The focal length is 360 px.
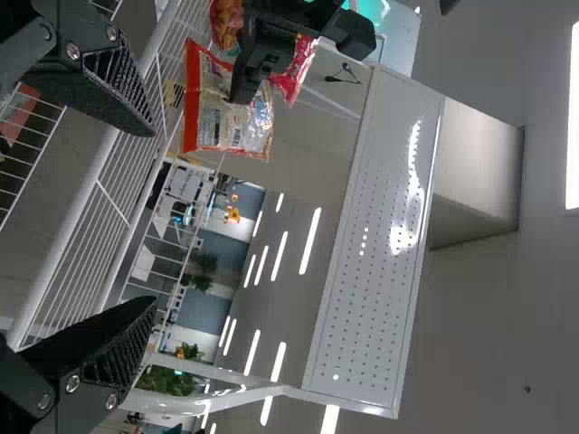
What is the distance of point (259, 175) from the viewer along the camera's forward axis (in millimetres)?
2361

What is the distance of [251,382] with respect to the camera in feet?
1.861

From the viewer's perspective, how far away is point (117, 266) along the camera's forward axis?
553 millimetres

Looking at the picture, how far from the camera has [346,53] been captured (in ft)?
1.523

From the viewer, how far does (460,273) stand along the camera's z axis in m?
2.393

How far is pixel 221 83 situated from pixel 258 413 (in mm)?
5936

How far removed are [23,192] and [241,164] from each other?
1.708 meters

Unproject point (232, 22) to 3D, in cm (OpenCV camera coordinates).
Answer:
(-10.5, -33.1, 60.7)

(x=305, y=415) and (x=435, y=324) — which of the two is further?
(x=305, y=415)

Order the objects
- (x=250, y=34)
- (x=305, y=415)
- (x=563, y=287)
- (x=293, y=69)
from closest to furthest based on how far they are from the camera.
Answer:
1. (x=250, y=34)
2. (x=293, y=69)
3. (x=563, y=287)
4. (x=305, y=415)

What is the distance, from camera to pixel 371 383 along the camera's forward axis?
0.627m

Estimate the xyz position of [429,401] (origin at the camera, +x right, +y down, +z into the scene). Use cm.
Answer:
(87.5, 121.2, 228.1)

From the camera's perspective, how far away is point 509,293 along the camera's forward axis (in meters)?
1.974

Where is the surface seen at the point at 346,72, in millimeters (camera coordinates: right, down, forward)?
(297, -807, 2013)

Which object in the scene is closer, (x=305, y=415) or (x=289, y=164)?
(x=289, y=164)

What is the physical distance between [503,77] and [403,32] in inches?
38.20

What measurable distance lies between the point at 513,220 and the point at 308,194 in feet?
4.124

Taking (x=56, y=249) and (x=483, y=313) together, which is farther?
(x=483, y=313)

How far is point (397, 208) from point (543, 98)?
2144mm

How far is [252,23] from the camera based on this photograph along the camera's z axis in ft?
1.406

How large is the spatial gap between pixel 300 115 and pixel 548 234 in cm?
145.1

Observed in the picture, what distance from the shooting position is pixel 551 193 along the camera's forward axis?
1.927m

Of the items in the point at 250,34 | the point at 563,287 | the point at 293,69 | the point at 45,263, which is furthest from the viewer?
the point at 563,287
